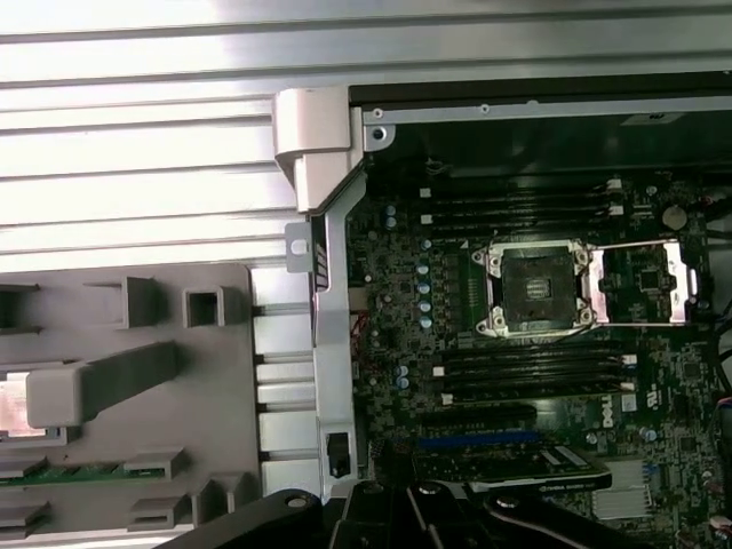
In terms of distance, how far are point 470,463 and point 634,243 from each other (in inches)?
8.59

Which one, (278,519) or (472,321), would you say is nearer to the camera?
(278,519)

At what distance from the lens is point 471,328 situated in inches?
14.00

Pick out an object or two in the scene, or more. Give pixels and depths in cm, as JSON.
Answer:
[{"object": "dark socket", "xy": [539, 288], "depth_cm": 35.6}]

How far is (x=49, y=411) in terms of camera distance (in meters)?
0.22

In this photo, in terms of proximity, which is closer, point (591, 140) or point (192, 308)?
point (591, 140)

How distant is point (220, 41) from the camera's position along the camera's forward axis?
378 millimetres

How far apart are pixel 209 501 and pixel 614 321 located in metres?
0.34

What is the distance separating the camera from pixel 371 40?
14.93 inches

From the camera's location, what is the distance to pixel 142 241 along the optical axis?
1.225ft

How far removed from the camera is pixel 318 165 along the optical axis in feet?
0.69

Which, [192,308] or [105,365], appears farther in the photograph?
[192,308]

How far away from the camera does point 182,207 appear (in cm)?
37.4

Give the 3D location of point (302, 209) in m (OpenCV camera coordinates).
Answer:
(-0.029, -0.033, 0.214)

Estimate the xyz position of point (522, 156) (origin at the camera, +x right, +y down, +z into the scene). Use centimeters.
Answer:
(10.4, -8.2, 29.9)

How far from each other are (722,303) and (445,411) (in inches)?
9.74

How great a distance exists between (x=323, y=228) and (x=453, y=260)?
6.12 inches

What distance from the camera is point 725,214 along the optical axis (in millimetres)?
378
